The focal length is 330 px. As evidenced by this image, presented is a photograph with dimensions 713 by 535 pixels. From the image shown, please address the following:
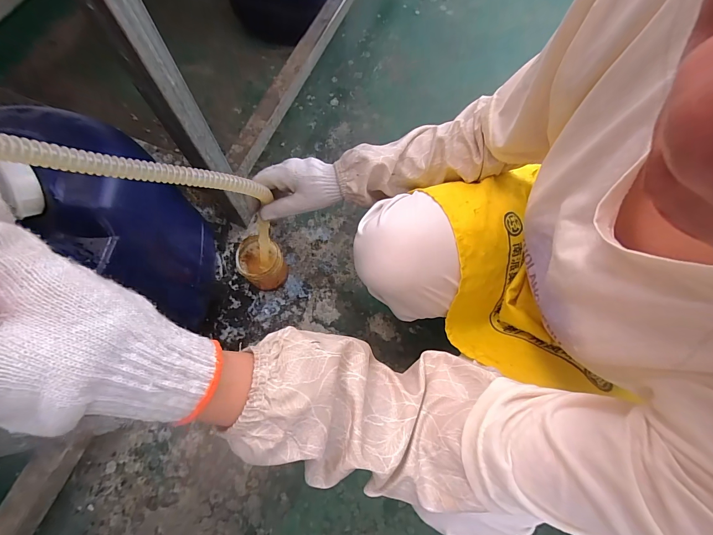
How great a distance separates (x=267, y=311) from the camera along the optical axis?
67.9cm

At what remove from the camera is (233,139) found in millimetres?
836

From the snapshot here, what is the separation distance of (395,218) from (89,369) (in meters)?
0.296

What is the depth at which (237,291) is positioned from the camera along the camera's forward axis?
2.271 ft

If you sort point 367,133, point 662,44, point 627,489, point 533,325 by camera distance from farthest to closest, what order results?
point 367,133
point 533,325
point 662,44
point 627,489

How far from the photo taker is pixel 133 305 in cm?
15.3

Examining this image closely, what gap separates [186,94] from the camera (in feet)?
1.367

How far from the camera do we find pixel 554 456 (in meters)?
0.193

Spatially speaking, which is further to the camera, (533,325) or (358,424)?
(533,325)

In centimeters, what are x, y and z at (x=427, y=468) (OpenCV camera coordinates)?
(5.5, 15.5, 25.2)

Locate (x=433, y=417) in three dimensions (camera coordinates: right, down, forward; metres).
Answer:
(0.060, 0.117, 0.255)

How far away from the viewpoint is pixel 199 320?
644 millimetres

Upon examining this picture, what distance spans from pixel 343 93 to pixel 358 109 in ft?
0.246

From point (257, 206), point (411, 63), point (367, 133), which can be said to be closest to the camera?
point (257, 206)

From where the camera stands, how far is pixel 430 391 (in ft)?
0.863

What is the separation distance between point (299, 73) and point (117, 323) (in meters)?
0.701

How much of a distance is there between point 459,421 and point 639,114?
0.232 metres

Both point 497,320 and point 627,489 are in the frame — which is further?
point 497,320

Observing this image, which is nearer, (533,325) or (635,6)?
(635,6)

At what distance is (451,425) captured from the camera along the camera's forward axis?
240 mm

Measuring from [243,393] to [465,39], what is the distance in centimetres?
121.8

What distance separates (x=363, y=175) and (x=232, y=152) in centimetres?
34.0

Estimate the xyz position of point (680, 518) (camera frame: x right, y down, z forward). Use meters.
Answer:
(0.148, 0.115, 0.150)
